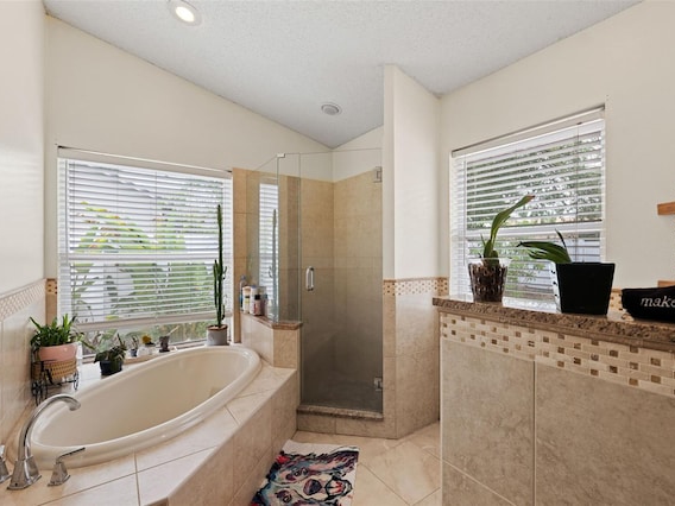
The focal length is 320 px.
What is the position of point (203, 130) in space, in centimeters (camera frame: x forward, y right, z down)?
(267, -111, -102)

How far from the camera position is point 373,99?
249cm

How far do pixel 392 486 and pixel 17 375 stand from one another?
1951mm

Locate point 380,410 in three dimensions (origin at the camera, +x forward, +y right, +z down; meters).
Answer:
(2.16, 0.30, 1.08)

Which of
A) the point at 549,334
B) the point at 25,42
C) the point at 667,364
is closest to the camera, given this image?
the point at 667,364

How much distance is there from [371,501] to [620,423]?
1430 mm

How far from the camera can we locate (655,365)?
51 centimetres

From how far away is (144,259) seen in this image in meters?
2.49

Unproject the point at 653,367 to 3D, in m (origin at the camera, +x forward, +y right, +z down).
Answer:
(0.52, 0.53, 0.19)

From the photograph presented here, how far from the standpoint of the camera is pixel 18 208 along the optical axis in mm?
1588

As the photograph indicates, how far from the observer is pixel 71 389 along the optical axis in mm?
1855

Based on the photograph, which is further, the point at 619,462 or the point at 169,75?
the point at 169,75

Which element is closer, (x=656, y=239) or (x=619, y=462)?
(x=619, y=462)

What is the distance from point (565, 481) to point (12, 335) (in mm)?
2154

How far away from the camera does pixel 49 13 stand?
2.09 meters

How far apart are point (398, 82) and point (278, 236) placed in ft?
4.61

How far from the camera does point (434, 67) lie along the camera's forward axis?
2096 mm

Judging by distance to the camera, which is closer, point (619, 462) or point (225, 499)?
point (619, 462)

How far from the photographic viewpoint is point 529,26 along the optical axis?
170 cm

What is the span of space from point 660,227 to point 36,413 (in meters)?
2.65

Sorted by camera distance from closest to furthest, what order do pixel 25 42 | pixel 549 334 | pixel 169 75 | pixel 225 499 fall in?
pixel 549 334, pixel 225 499, pixel 25 42, pixel 169 75

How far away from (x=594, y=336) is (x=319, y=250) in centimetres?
214

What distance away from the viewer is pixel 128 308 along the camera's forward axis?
2444 mm
